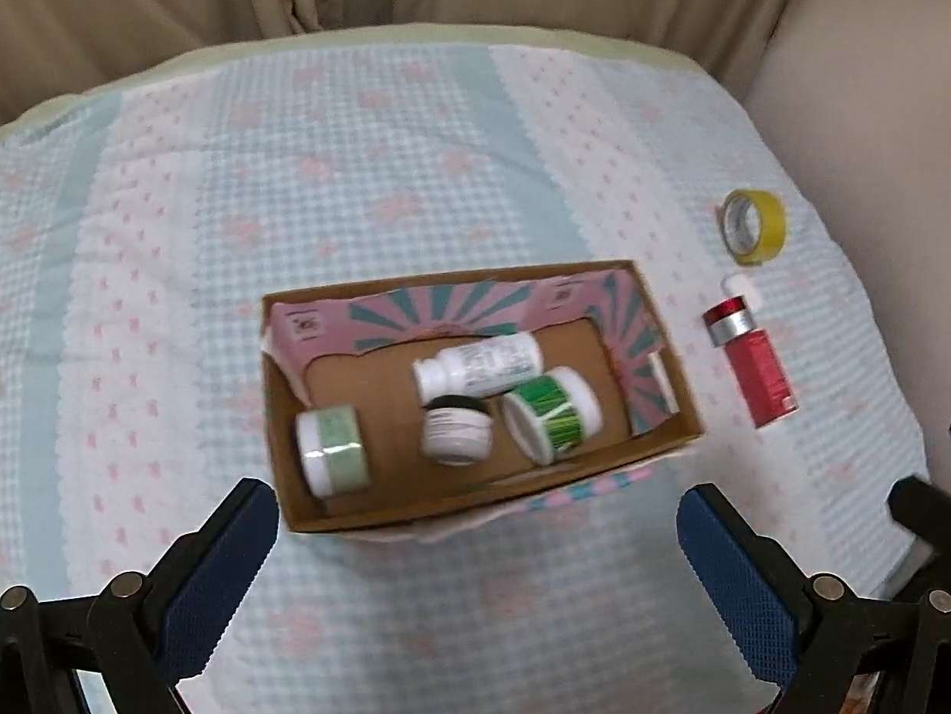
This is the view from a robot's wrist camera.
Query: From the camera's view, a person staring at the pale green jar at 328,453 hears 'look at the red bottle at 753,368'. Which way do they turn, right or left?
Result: Right
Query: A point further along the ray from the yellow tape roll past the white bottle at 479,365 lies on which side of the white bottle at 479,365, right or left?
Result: Left
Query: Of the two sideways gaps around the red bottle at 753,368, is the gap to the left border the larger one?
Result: Yes
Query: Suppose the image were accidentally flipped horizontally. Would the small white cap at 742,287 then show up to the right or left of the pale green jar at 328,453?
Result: Left
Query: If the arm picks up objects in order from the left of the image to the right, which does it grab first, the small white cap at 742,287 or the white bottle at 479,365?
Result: The white bottle
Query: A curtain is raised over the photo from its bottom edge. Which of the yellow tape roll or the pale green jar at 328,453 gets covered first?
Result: The pale green jar
